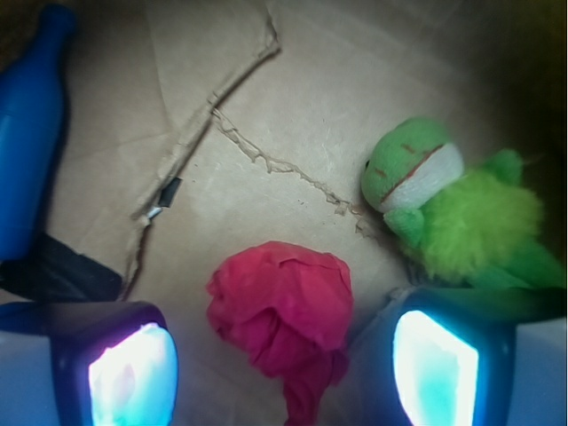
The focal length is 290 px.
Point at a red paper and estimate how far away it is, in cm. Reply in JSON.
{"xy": [280, 305], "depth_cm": 7.7}
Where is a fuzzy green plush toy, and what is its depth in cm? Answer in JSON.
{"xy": [468, 224], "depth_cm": 8.6}
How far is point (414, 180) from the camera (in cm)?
8.9
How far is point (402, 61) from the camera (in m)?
0.12
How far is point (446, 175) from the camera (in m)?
0.09
